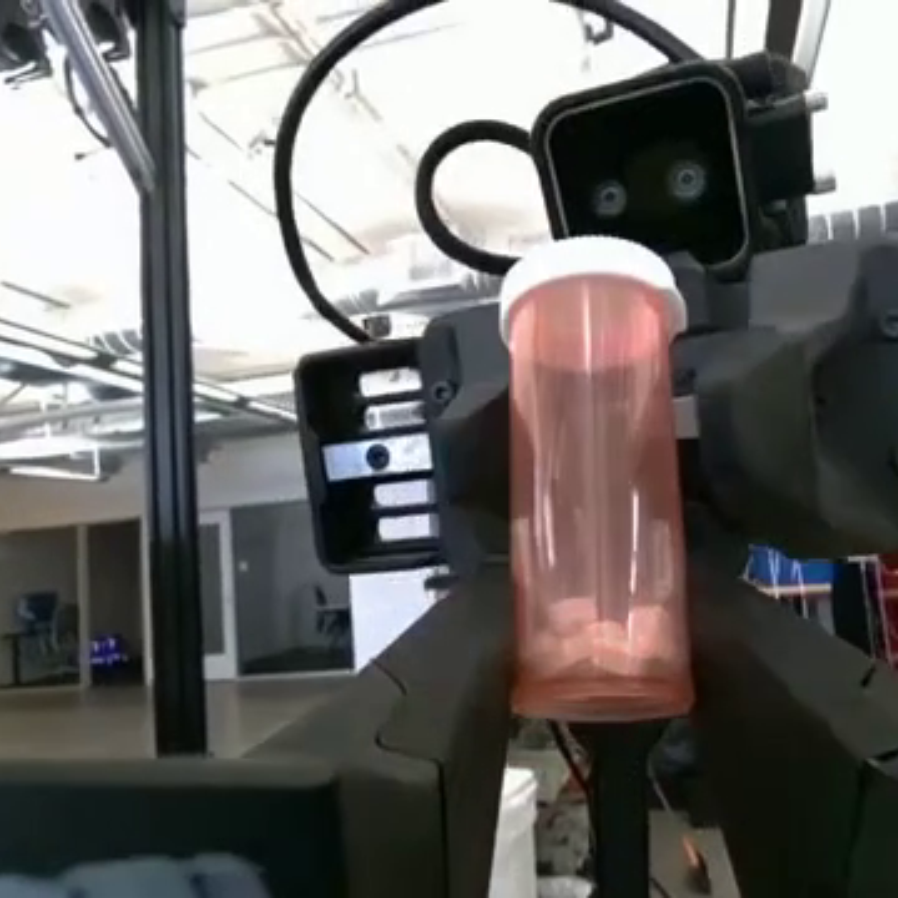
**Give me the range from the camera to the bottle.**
10.2 cm

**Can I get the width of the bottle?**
2.2 cm

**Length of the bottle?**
6.2 cm

